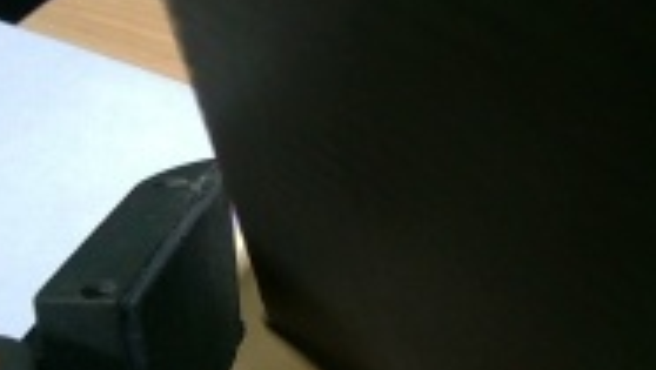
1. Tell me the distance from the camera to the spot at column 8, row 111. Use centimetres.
37.6 cm
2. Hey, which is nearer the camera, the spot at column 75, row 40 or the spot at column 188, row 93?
The spot at column 188, row 93
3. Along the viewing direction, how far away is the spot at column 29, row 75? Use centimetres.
39.3 cm
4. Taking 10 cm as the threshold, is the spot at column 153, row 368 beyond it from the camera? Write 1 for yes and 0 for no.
0
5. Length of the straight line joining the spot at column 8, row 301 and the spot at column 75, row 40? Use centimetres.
19.0 cm
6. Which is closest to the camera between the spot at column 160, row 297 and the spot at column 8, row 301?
The spot at column 160, row 297
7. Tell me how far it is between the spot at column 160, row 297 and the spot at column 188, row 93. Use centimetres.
29.1 cm
